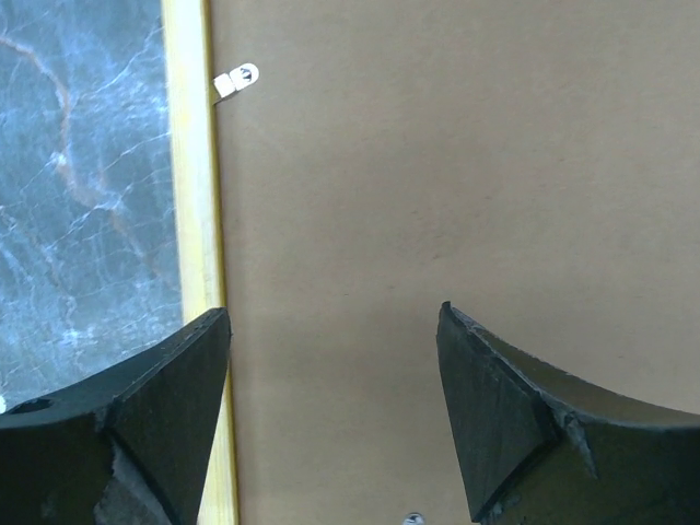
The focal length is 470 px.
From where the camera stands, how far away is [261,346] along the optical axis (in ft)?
0.640

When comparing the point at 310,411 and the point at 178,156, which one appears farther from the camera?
the point at 310,411

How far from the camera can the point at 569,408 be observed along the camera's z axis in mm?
72

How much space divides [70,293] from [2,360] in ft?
0.139

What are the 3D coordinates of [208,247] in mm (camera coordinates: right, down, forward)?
(-55, -6, 181)

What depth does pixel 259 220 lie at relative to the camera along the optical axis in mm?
189

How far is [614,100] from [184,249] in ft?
0.594

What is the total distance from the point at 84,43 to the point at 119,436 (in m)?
0.178

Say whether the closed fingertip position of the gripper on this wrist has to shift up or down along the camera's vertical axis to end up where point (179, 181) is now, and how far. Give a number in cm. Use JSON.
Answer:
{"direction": "up", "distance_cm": 4.8}

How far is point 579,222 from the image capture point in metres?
0.197

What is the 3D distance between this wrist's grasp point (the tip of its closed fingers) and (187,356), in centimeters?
5.5

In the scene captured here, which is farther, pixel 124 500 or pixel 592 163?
pixel 592 163

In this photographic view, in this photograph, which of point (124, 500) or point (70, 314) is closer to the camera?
point (124, 500)

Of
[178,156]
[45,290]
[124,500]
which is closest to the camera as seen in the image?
[124,500]

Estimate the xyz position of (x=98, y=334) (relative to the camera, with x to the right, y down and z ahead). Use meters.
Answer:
(-0.108, 0.031, 0.199)

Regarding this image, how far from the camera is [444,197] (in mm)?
192

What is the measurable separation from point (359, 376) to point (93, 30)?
0.583 ft

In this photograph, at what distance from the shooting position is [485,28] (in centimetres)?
18.6

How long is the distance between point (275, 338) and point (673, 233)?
0.566 feet

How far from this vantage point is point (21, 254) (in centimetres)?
19.4

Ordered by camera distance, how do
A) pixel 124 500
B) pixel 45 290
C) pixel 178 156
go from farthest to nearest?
pixel 45 290
pixel 178 156
pixel 124 500

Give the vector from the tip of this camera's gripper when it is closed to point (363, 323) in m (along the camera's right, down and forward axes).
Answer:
(0.011, 0.008, 0.047)

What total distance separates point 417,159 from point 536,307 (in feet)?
0.263

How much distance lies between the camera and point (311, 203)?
0.189 metres

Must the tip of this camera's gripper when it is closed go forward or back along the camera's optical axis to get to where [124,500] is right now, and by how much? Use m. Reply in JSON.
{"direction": "back", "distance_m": 0.076}

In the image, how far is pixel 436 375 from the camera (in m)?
0.201

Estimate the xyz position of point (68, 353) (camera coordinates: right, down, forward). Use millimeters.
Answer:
(-122, 40, 200)
